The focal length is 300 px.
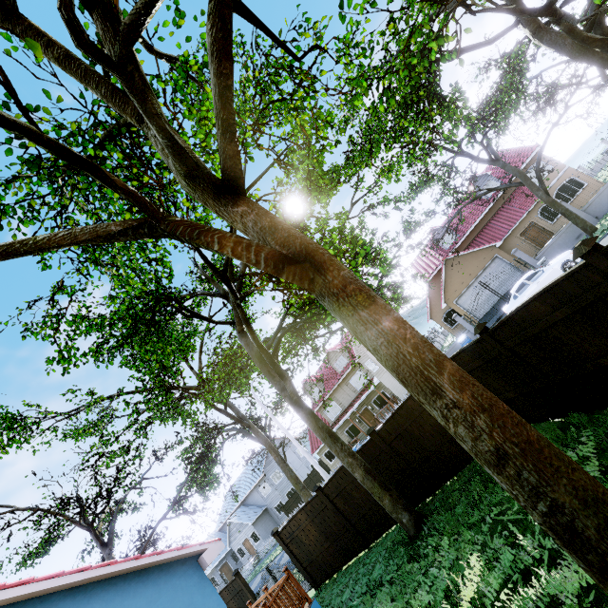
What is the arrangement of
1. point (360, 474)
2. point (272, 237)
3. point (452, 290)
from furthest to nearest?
point (452, 290)
point (360, 474)
point (272, 237)

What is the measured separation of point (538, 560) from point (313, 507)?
28.0 ft

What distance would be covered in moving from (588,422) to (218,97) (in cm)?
834

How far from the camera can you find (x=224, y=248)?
313cm

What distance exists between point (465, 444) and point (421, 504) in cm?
939

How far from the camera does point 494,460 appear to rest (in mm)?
2207

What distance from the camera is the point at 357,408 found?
3231 centimetres

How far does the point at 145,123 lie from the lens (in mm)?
4062

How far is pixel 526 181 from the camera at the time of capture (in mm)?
18250

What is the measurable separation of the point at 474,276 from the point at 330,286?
27182 mm

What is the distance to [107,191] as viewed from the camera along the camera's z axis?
5285mm

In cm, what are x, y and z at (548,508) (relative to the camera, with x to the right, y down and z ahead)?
(164, 138, 204)

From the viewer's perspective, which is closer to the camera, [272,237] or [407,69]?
[272,237]

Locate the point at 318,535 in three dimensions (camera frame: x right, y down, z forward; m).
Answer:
(0.56, 8.80, 11.57)

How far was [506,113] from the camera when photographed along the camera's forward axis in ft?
37.7

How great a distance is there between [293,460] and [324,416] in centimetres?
1630

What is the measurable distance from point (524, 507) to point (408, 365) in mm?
1239

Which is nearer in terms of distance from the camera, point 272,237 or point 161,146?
point 272,237

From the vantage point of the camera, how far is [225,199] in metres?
3.51

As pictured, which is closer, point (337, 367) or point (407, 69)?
point (407, 69)

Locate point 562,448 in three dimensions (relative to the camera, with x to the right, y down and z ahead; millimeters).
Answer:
(4993, 2794, 5863)

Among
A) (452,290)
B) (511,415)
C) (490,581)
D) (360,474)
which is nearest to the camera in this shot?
(511,415)

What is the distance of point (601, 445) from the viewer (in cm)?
529
